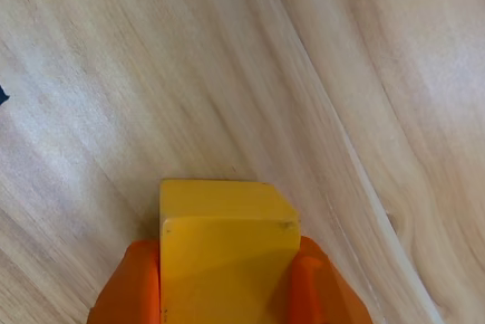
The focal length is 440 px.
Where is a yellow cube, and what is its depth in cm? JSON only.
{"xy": [229, 231], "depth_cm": 12.2}
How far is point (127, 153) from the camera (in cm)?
14.7
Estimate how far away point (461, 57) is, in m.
0.153
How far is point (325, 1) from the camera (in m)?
0.139
